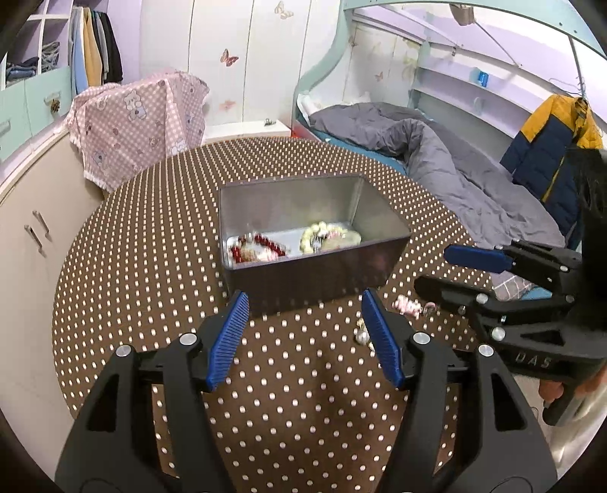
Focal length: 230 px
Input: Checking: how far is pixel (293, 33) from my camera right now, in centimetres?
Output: Somewhere near 114.3cm.
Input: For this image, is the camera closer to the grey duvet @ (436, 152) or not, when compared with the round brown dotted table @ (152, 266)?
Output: No.
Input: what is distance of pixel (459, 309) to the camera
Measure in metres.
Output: Roughly 0.104m.
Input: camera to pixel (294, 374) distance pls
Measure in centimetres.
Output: Its depth is about 14.4cm.
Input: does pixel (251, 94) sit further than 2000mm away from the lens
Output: No.
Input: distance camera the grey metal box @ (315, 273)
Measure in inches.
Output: It's about 6.1in away.
